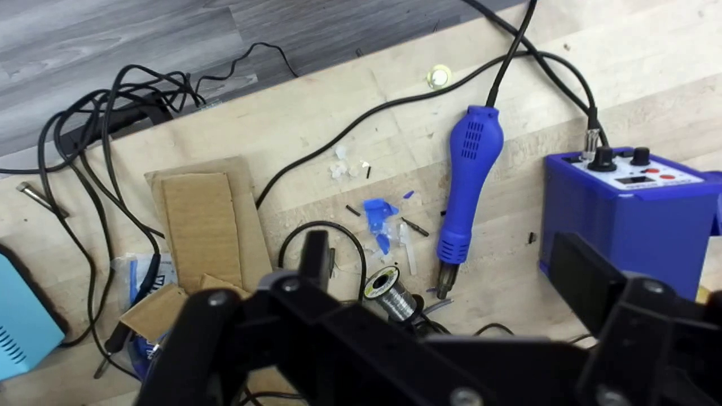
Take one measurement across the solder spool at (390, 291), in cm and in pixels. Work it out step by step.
Actual span ≈ 7.3 cm
Opposite edges: (373, 275), (416, 317)
Span in pixels = sqrt((416 - 373)^2 + (317 - 275)^2) = 60 px
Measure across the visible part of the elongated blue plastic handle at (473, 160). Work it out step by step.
Actual span ≈ 18.0 cm
Opposite edges: (462, 262), (480, 106)
Span in pixels = sqrt((480 - 462)^2 + (262 - 106)^2) = 157 px
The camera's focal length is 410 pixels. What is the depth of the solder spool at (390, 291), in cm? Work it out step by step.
Distance from the camera = focal length * actual span / span in pixels = 410 * 7.3 / 60 = 49.9 cm
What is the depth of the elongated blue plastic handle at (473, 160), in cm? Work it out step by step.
Distance from the camera = focal length * actual span / span in pixels = 410 * 18.0 / 157 = 47.0 cm
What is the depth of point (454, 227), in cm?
47.2
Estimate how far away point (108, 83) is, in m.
1.309
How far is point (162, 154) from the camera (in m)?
0.460
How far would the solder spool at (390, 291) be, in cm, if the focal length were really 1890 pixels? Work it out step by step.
Distance from the camera = focal length * actual span / span in pixels = 1890 * 7.3 / 60 = 229.9 cm
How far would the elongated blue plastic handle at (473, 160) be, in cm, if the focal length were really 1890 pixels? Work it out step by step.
Distance from the camera = focal length * actual span / span in pixels = 1890 * 18.0 / 157 = 216.7 cm
